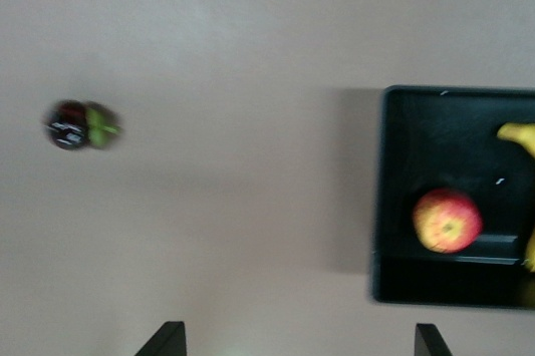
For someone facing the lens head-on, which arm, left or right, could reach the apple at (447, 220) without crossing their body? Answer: Left
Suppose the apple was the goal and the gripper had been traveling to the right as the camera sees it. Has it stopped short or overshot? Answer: Stopped short
